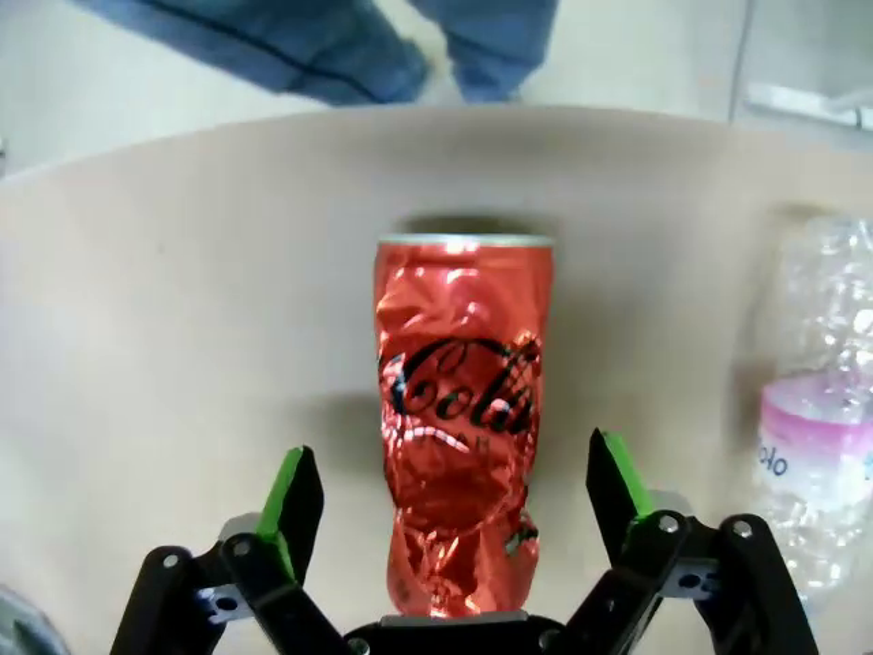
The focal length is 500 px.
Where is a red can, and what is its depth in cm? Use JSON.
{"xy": [461, 299], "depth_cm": 11.8}
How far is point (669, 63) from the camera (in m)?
0.87
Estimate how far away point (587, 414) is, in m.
0.17
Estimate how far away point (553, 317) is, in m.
0.16
